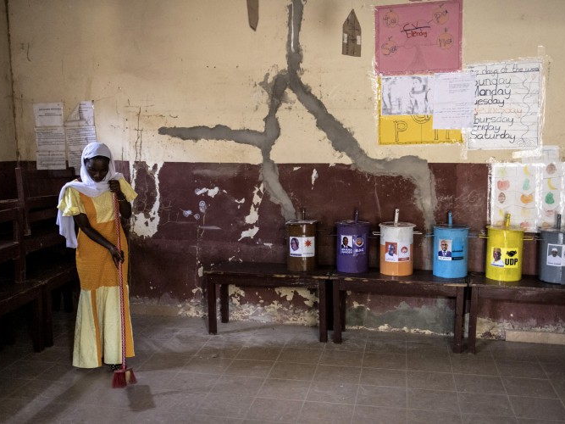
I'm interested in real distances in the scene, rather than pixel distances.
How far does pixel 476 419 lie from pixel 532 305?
1569 mm

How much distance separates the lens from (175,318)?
16.9ft

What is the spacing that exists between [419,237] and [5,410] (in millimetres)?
3302

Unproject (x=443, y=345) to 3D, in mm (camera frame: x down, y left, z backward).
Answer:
(1086, -1311, -4393)

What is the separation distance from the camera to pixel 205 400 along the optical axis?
3491mm

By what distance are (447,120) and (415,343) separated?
185 cm

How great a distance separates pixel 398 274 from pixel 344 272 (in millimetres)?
437

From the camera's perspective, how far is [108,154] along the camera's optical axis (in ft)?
12.5

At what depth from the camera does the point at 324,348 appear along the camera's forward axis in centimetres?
434

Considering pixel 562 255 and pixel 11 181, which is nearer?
pixel 562 255

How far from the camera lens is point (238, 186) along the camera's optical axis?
16.2ft

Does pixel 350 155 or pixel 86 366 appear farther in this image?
pixel 350 155

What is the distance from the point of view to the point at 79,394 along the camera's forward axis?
3.59 meters

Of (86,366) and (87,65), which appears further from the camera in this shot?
(87,65)

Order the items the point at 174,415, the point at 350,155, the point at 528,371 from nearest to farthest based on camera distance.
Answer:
the point at 174,415
the point at 528,371
the point at 350,155

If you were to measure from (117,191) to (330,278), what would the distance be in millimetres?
1794

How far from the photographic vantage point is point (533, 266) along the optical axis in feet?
14.5

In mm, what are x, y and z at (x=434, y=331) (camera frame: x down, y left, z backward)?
(1028, -1308, -4628)

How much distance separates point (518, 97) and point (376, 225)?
5.02ft

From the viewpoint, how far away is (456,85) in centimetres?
437

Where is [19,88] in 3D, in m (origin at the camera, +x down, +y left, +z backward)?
(-1.21, 2.59, -5.30)

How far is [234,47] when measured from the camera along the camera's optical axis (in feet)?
15.7

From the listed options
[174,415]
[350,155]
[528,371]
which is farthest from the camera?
[350,155]
